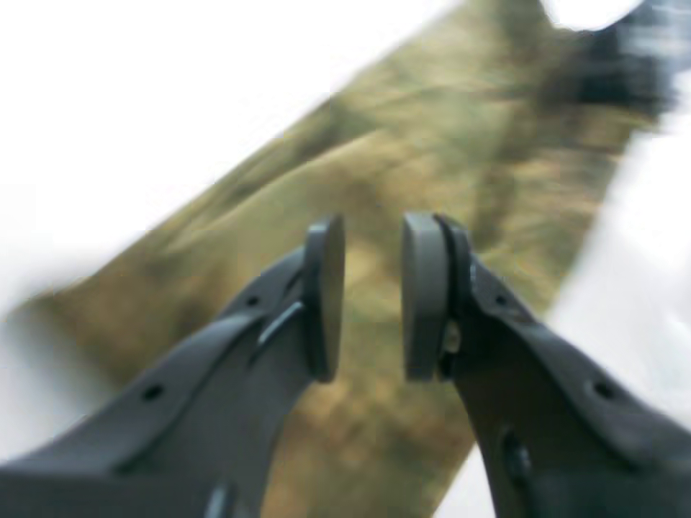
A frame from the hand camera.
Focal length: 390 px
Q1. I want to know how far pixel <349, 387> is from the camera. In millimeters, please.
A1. 203 millimeters

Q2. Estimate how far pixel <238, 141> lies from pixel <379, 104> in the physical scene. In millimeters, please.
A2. 91 millimeters

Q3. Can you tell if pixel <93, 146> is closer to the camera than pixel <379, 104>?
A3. yes

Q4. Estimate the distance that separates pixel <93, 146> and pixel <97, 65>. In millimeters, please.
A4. 47 millimeters

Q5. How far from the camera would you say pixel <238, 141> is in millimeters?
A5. 222 millimeters

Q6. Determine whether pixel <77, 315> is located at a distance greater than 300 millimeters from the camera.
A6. no

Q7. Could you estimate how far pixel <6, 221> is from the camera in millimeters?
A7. 187 millimeters

